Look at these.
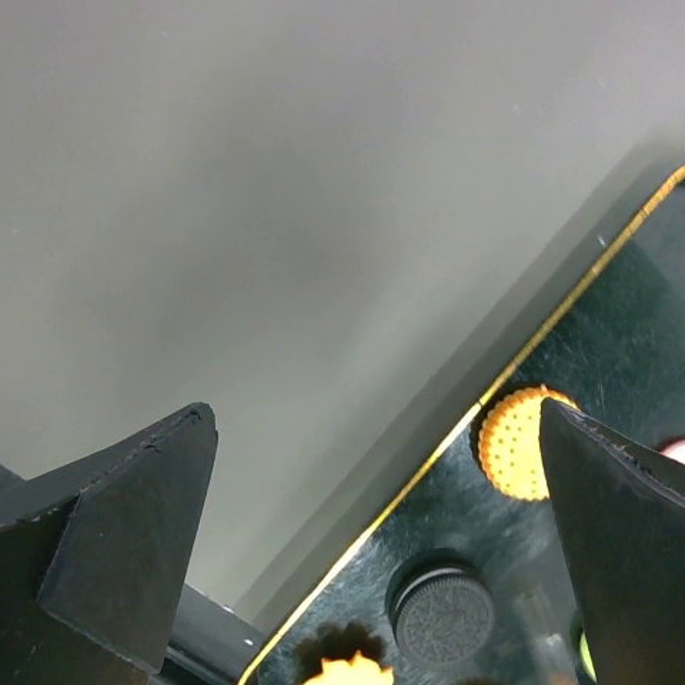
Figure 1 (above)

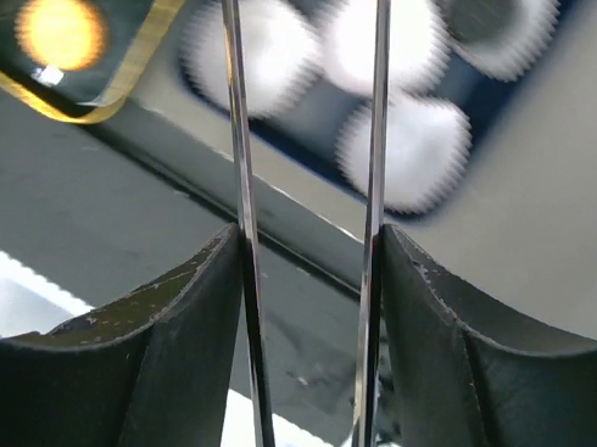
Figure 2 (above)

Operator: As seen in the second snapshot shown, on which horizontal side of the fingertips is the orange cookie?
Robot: left
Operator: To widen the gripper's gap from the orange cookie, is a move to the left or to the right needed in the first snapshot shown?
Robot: left
